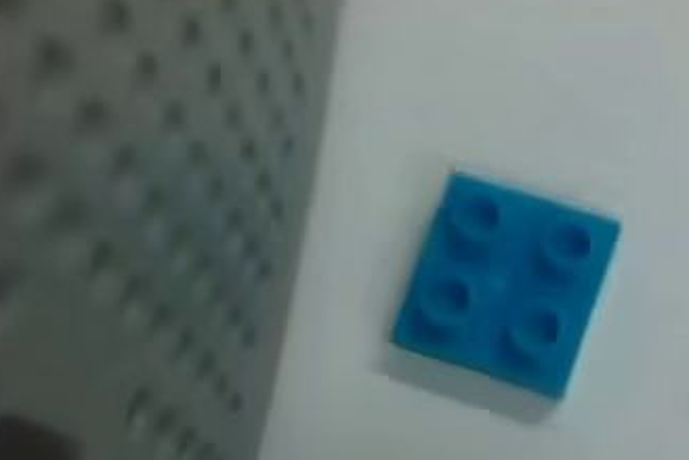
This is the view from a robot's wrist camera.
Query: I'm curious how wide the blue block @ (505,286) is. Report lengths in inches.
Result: 1.2
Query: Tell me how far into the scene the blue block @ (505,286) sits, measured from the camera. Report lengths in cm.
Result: 21.6
